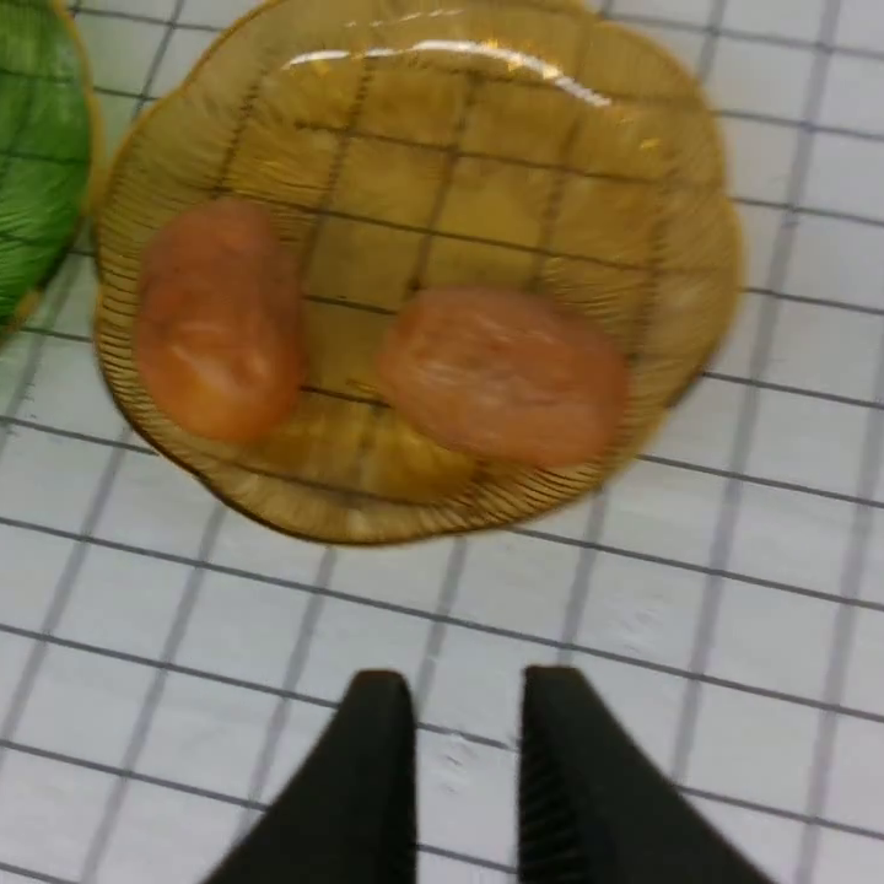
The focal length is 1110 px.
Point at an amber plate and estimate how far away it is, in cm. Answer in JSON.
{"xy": [470, 139], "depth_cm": 48.5}
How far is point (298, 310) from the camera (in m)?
0.433
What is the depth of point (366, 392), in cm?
45.0
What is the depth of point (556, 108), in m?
0.476
